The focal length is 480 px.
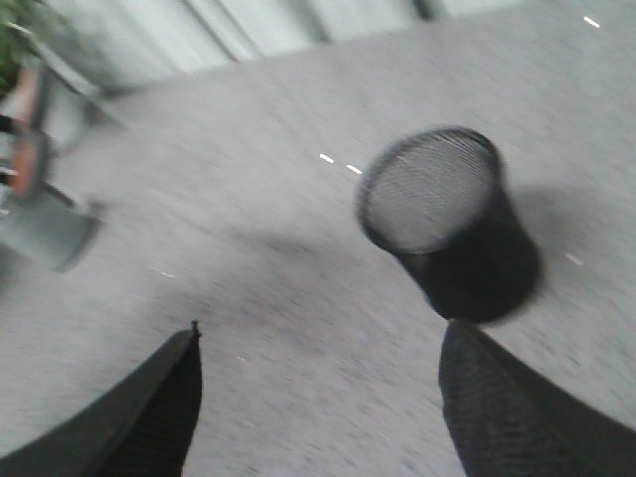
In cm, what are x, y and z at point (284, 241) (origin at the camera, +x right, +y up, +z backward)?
(-3.6, -1.4, -47.5)

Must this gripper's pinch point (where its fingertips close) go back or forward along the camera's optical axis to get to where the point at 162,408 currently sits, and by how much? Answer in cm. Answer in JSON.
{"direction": "back", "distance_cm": 3.0}

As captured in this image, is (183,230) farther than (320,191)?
Yes

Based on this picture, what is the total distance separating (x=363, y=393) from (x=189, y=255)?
28.9 centimetres

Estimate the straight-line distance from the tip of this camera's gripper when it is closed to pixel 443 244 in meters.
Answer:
0.155

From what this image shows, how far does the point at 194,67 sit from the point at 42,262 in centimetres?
41.6

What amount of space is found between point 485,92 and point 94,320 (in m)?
0.492

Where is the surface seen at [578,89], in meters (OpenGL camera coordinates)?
(0.209, 0.112, -0.398)

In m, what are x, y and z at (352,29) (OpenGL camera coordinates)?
(0.041, 0.264, -0.649)

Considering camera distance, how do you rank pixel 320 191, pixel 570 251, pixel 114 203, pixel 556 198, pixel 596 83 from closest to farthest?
pixel 570 251, pixel 556 198, pixel 596 83, pixel 320 191, pixel 114 203

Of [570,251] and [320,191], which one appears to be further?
[320,191]

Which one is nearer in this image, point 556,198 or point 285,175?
point 556,198

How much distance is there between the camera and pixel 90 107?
105.9 cm

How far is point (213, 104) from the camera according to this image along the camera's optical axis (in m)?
0.759

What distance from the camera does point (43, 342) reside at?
60.7 centimetres

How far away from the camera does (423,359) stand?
328 mm

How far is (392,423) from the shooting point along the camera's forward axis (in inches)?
12.37

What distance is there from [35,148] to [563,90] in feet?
1.301

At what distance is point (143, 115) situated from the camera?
2.910 feet

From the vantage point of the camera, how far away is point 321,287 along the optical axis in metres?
0.415

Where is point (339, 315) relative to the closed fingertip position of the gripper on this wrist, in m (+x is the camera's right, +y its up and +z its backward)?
(0.013, -0.038, -0.270)

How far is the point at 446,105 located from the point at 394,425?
0.301m

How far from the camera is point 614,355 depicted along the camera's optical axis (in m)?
0.273

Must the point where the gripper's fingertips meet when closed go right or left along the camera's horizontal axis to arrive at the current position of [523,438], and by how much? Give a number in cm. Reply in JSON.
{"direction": "right", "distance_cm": 2.9}

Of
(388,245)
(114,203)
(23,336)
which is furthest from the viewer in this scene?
(114,203)

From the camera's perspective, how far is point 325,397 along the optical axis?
35.0 cm

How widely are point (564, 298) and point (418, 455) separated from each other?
132mm
